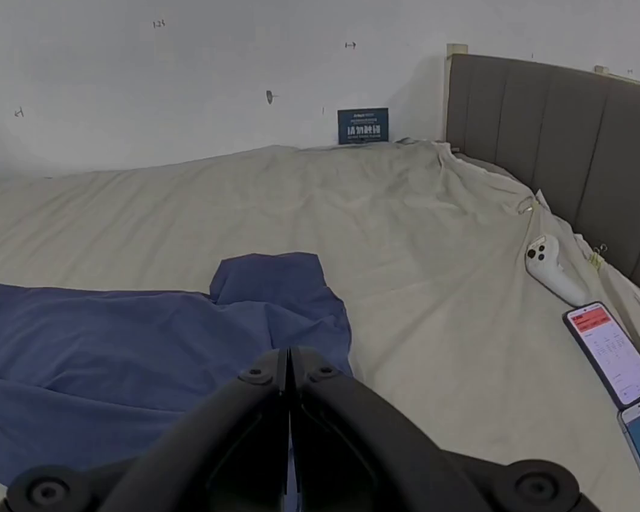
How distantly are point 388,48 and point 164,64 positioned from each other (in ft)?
2.41

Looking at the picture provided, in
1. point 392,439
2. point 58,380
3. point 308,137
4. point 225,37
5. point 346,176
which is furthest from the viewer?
point 308,137

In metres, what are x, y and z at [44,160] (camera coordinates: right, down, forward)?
(-1.045, -0.324, 0.984)

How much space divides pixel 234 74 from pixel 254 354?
2.997ft

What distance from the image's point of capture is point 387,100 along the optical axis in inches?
41.58

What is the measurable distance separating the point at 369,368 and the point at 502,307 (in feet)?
0.67

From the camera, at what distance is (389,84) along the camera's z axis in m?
1.03

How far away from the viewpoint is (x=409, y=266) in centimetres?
51.5

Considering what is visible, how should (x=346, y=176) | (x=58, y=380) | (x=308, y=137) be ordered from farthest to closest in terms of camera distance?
(x=308, y=137)
(x=346, y=176)
(x=58, y=380)

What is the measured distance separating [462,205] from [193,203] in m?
0.58

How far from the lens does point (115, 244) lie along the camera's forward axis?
585mm

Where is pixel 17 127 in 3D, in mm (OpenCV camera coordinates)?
(-1154, -440, 895)

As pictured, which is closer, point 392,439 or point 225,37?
point 392,439

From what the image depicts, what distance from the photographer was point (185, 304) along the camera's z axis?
1.407 feet

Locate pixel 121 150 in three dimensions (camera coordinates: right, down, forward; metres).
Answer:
(-0.693, -0.348, 1.020)

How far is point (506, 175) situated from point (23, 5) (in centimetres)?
159.7

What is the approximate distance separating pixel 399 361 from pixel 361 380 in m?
0.05

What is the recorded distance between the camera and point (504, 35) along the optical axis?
957 mm

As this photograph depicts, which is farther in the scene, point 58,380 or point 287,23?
point 287,23

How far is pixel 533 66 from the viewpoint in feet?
1.84

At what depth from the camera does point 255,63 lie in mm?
938

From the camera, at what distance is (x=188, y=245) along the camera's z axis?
0.58m

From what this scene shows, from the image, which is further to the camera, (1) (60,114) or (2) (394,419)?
(1) (60,114)
